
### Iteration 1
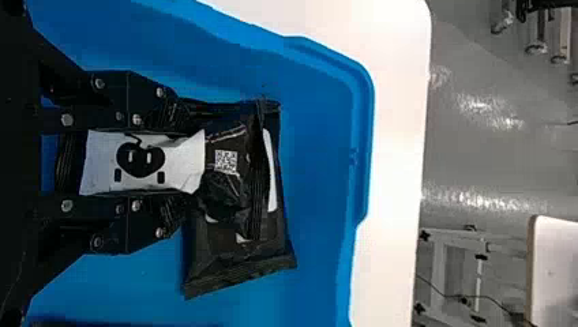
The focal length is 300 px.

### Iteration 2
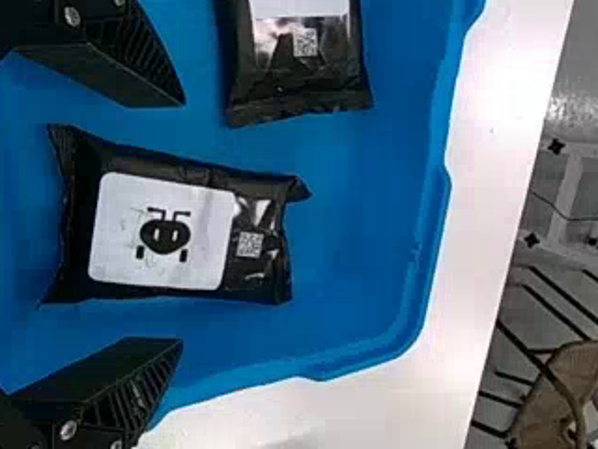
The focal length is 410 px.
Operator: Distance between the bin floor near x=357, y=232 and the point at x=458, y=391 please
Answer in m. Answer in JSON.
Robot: {"value_m": 0.28}
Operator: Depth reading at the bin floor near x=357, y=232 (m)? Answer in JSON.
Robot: {"value_m": 0.28}
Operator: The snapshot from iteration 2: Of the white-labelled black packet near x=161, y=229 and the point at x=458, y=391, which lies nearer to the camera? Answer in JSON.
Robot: {"value": "white-labelled black packet near x=161, y=229"}
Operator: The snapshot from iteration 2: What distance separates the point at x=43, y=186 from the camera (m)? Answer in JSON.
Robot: {"value_m": 0.20}
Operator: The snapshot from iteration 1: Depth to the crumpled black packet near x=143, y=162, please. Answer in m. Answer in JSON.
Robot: {"value_m": 0.15}
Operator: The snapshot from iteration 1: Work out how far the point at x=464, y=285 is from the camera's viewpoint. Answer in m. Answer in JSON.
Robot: {"value_m": 1.91}
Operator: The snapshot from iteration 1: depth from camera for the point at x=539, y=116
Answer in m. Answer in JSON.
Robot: {"value_m": 2.65}
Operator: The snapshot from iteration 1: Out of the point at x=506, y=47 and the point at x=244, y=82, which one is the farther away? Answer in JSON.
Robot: {"value": "point at x=506, y=47"}
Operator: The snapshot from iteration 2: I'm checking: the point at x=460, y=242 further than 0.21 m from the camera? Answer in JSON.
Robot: {"value": true}
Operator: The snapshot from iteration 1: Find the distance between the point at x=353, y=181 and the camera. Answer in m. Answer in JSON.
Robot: {"value_m": 0.23}
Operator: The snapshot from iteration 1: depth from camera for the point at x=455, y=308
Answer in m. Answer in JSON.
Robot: {"value_m": 1.84}
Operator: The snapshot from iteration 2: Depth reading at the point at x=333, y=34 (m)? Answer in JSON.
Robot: {"value_m": 0.22}
